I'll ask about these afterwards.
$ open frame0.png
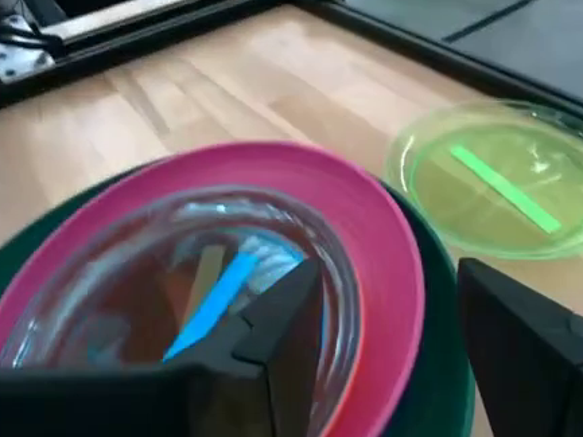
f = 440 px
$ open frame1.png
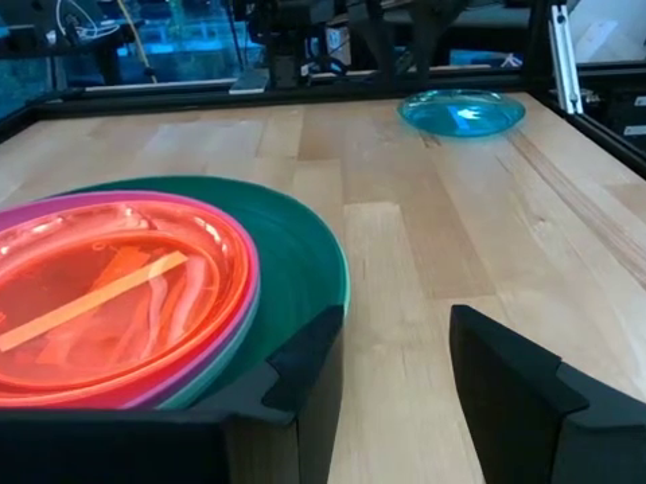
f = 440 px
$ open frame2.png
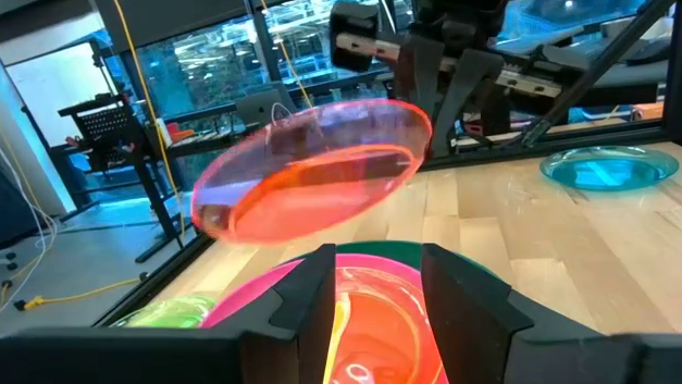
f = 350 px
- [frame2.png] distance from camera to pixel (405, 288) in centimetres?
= 28.2
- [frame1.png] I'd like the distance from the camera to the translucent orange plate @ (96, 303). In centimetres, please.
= 23.5
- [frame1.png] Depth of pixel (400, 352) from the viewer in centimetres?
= 24.2
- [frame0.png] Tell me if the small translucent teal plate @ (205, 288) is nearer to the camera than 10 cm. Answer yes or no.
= no
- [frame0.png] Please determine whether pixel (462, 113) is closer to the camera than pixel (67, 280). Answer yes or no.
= no
